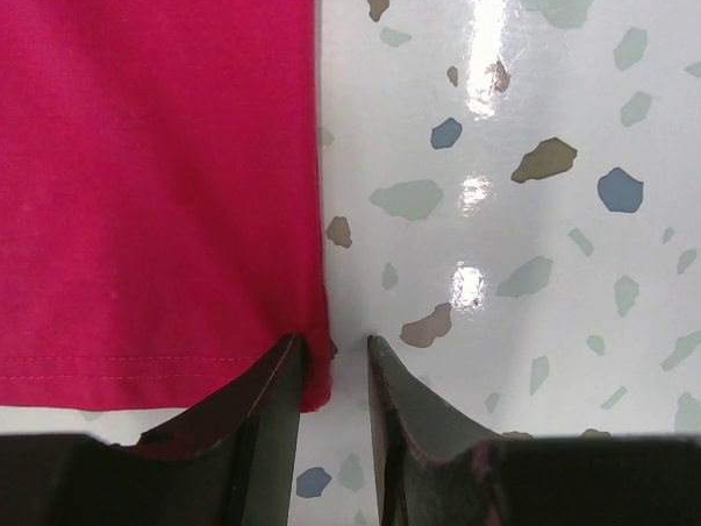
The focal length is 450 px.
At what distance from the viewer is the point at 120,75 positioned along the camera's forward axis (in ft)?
0.415

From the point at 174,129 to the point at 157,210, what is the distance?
0.97 inches

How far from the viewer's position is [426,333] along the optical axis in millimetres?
151

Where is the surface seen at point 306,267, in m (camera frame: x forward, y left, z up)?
(0.142, 0.014, -0.001)

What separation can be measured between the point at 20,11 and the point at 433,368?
158 mm

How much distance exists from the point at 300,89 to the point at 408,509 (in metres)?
0.109

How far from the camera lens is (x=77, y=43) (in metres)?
0.124

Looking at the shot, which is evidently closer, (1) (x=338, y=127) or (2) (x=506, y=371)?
(1) (x=338, y=127)

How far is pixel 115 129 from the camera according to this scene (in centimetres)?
13.1

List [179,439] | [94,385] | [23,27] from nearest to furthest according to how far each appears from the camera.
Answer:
[179,439]
[23,27]
[94,385]

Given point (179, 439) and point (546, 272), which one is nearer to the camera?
point (179, 439)

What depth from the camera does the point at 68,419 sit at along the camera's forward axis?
0.163 meters

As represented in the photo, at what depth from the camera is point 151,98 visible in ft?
0.421

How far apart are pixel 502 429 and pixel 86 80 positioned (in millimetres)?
174

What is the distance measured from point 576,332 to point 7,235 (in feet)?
0.606

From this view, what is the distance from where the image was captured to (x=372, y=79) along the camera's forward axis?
0.127 m

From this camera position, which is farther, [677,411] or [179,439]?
[677,411]

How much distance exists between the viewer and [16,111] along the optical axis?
0.130 metres

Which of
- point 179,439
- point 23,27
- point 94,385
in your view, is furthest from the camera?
point 94,385

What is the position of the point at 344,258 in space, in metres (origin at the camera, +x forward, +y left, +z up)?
(0.143, 0.002, 0.001)

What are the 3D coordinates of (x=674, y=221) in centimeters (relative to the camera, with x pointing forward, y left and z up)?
(13.8, -10.1, 1.3)

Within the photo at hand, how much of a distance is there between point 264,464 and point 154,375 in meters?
0.086

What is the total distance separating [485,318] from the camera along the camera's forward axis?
0.149 metres
